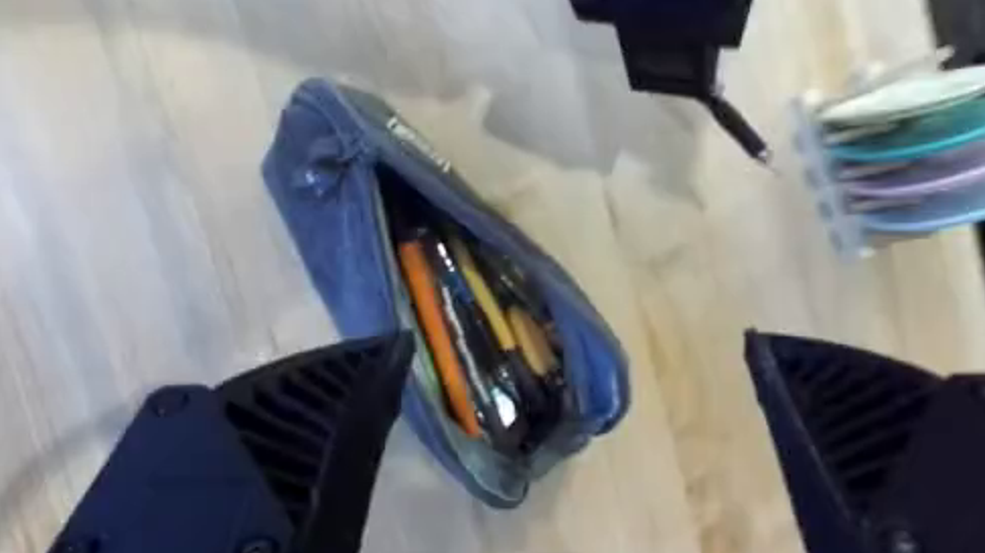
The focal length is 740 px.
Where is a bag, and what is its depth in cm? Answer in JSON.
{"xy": [331, 195], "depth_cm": 34.2}
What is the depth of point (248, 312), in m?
0.384
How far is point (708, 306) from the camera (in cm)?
49.4
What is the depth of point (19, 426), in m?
0.344
